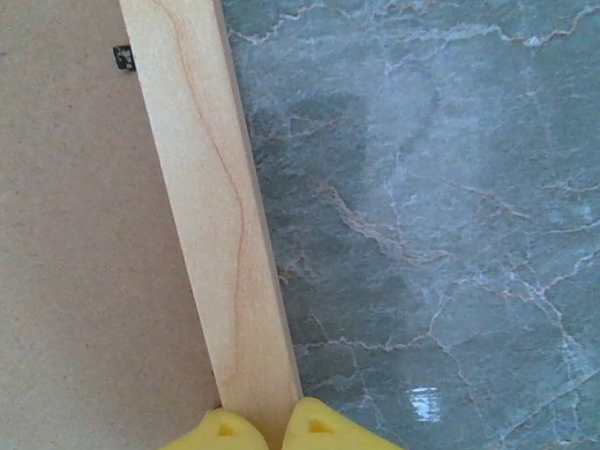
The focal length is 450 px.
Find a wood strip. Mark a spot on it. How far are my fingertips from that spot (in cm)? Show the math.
Where the fingertips would meet: at (281, 430), depth ≈ 9.3 cm
Wood strip: at (175, 27), depth ≈ 7.3 cm
Forward = object depth - fingertip depth = 7.3 - 9.3 = -2.0 cm
Right of the fingertips ≈ -1.7 cm
Down from the fingertips ≈ -7.3 cm
Straight-line distance = √(forward² + right² + down²) = √((-2.0)² + (-1.7)² + (-7.3)²) = 7.8 cm
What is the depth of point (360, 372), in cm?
10.3
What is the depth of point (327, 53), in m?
0.087
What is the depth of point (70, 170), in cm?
9.2
